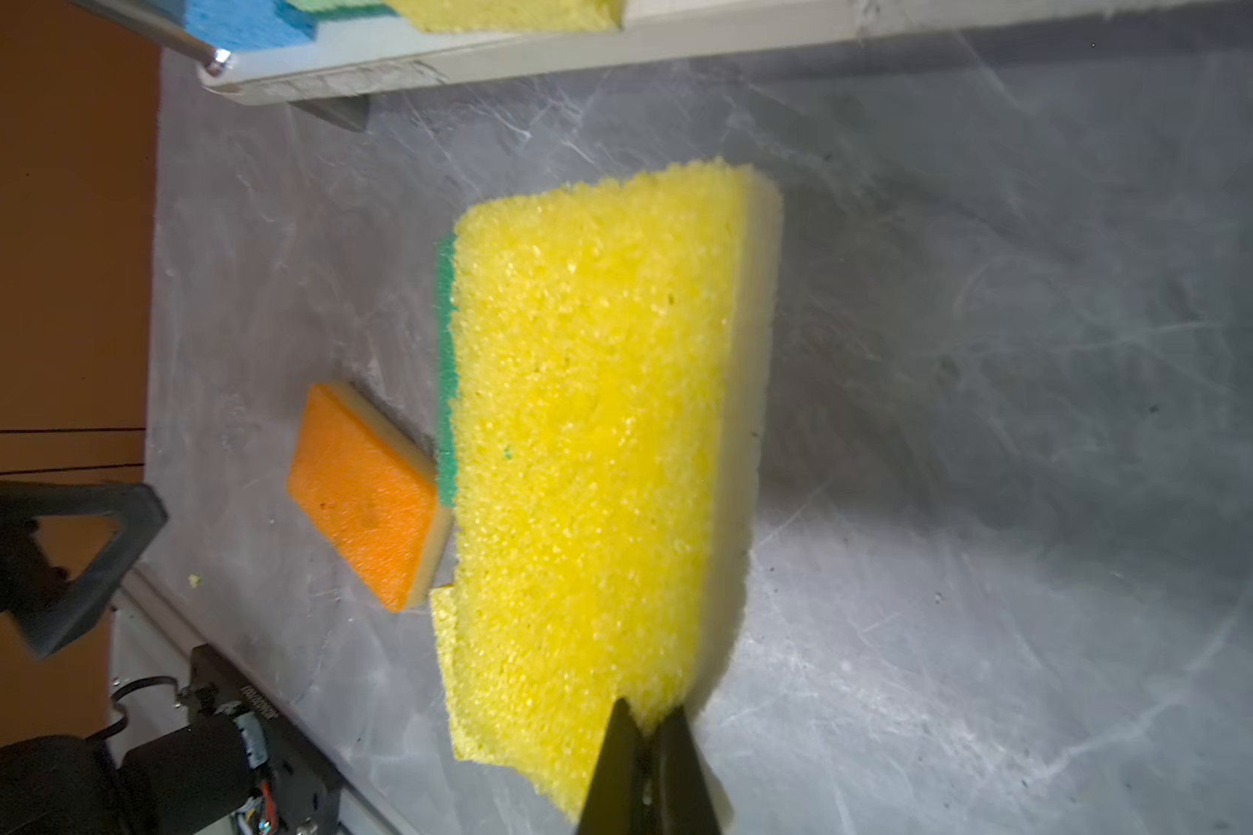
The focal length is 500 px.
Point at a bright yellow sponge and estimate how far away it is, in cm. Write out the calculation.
Position in the image: (592, 464)
Opposite edges: (565, 813), (615, 179)
Apparent size = √((615 - 565)² + (813 - 179)²) = 636 px
True size ≈ 11.7 cm
Depth = focal length × true size / apparent size = 500 × 11.7 / 636 = 9.2 cm
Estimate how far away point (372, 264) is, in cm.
28.8
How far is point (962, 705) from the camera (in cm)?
15.2
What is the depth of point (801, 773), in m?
0.18
